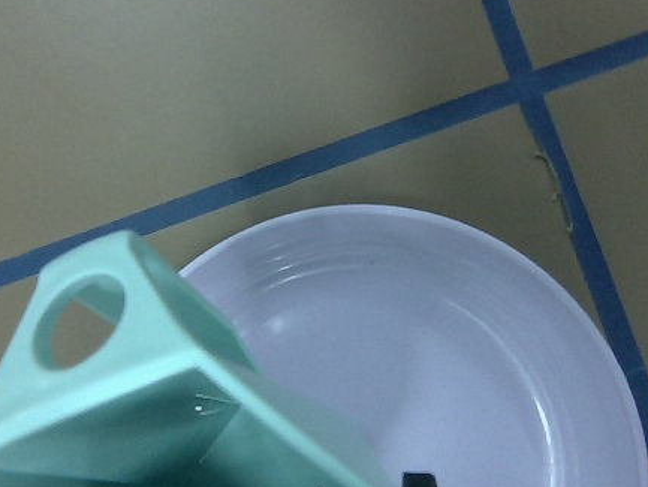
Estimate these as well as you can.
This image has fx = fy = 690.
Along the camera's viewing axis, pixel (x=253, y=101) is 11.1 inches out.
The estimated depth of pixel (x=102, y=38) from the camera is 11.3 inches.
Comparing pixel (x=135, y=255) with pixel (x=86, y=233), the nearer to the camera is pixel (x=135, y=255).
